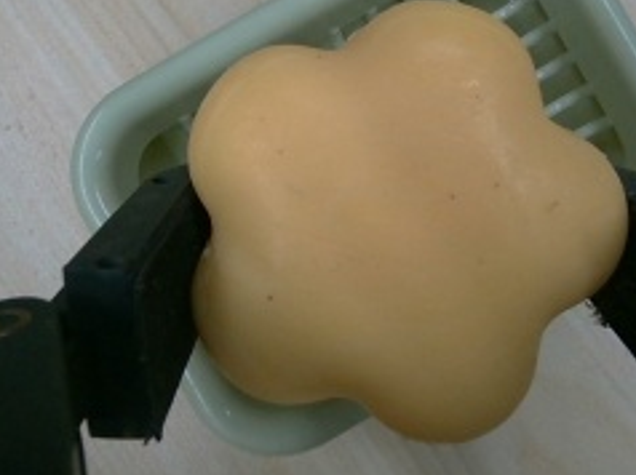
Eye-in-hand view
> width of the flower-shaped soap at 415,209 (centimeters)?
5.6 cm
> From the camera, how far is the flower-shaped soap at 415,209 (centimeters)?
7.4 cm
